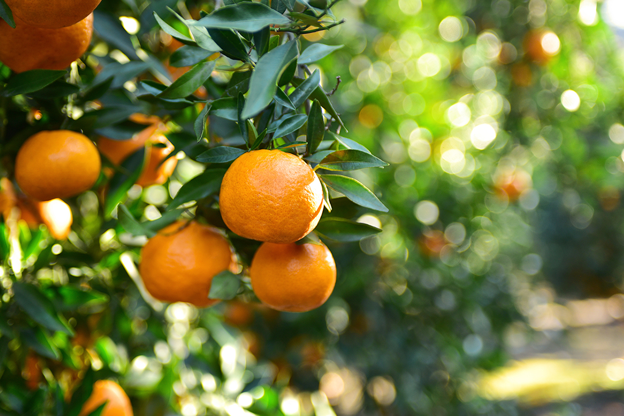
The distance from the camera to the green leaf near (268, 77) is 30.1 centimeters.
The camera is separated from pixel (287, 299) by 39.7 centimeters.
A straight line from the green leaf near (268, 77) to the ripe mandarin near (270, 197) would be 8.0 centimeters long.
